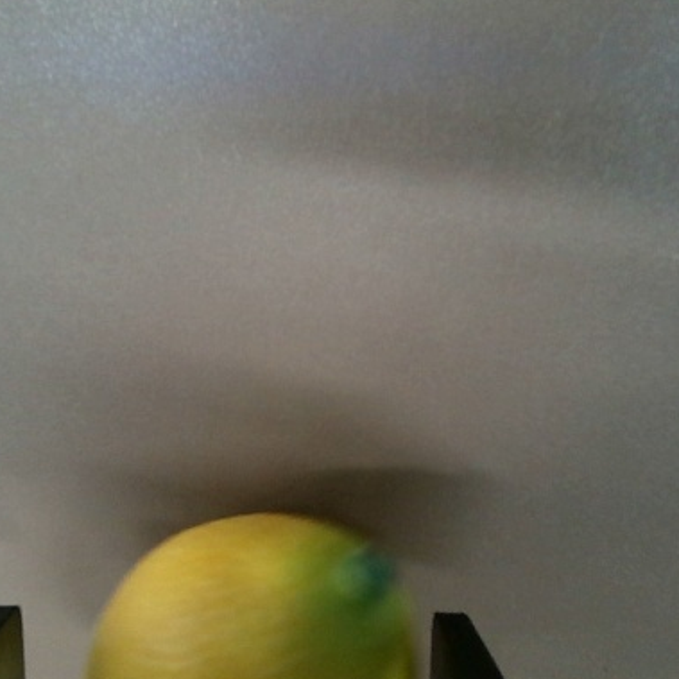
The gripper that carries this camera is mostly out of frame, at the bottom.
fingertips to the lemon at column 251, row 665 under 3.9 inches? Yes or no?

Yes.

